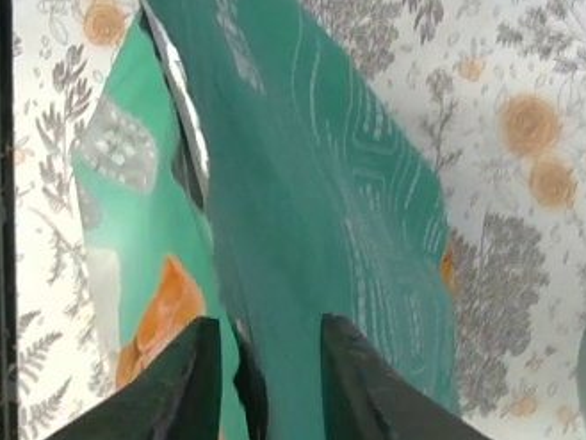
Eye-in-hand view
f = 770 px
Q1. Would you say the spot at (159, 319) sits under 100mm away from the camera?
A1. No.

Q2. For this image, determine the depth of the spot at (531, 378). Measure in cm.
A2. ~49.3cm.

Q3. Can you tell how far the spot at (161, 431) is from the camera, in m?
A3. ~0.087m.

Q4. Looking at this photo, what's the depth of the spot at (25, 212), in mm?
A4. ~494mm.

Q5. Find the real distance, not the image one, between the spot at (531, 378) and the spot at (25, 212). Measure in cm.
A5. ~34.2cm.

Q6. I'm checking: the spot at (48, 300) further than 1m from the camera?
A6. No.

